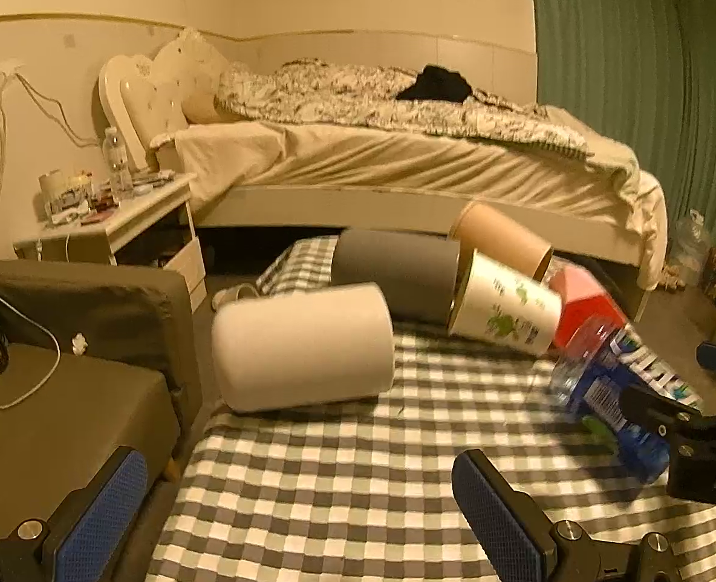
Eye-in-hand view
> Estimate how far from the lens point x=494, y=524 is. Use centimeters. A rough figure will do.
8
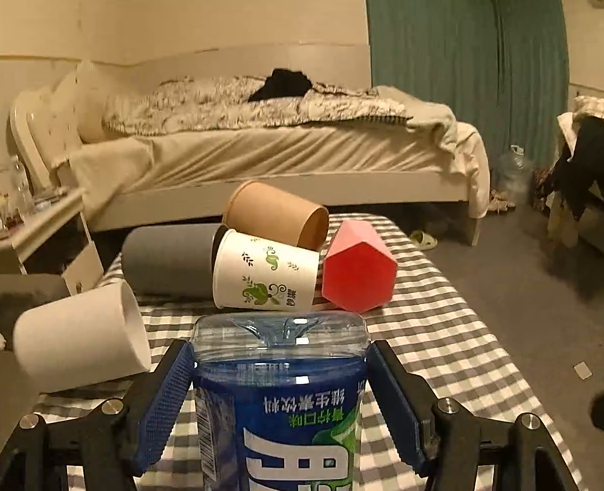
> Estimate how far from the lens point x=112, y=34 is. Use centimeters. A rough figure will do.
166
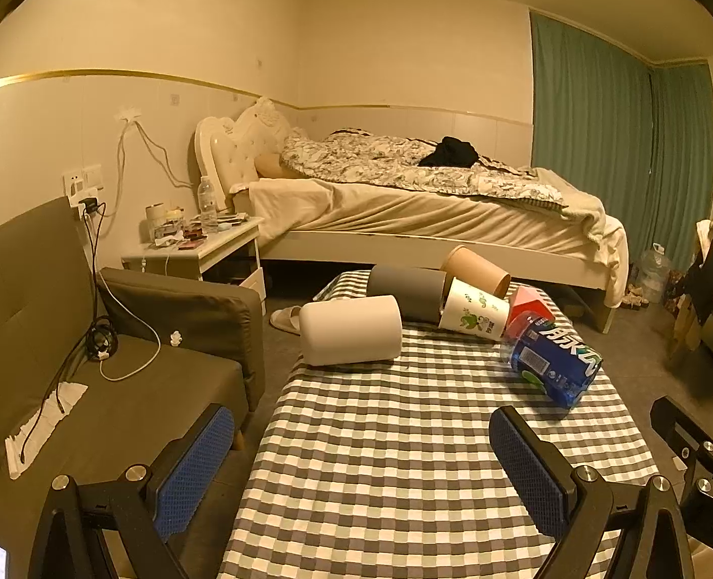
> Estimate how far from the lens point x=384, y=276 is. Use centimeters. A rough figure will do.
41
